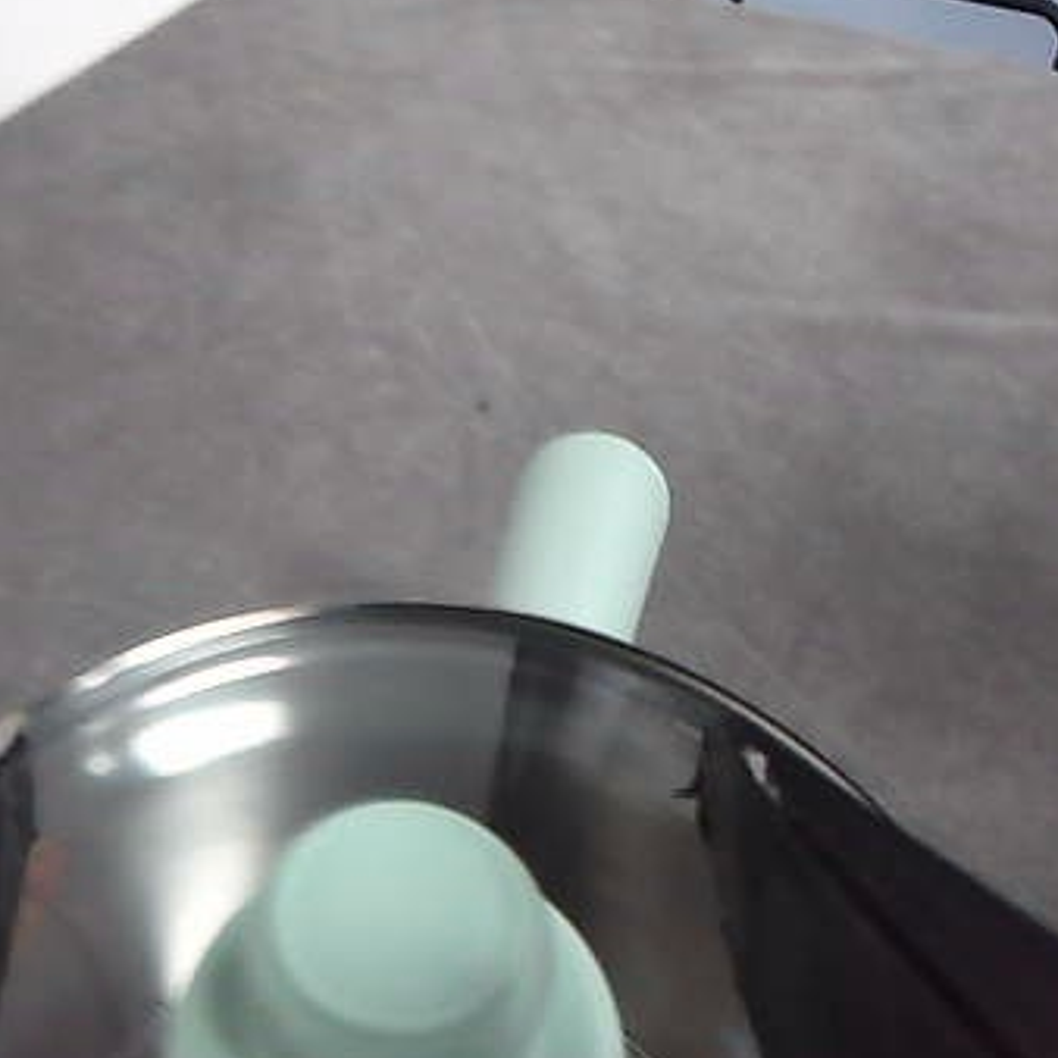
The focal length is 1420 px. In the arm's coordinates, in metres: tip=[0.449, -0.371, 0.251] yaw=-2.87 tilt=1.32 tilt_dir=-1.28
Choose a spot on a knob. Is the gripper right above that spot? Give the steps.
Knob: pixel (399, 981)
Going straight down, the gripper lands at: (400, 976)
Gap right in the image ≈ 0.000 m
Gap up in the image ≈ -0.001 m
Image right, in the arm's axes = (cos(yaw), sin(yaw)) = (cos(-2.87), sin(-2.87)) = (-0.963, -0.268)
Image up, in the arm's axes = (-sin(yaw), cos(yaw)) = (0.268, -0.963)
Move = gap right · image right + gap up · image up = 0.000 · (-0.963, -0.268) + (-0.001) · (0.268, -0.963) = (0.000, 0.001) m
Goal = tip + move = (0.449, -0.371) + (0.000, 0.001) = (0.449, -0.370) m
Distance to move = √(0.000² + 0.001²) = 0.001 m
Lined up (within 0.02 m)? 0.001 < 0.02, so yes
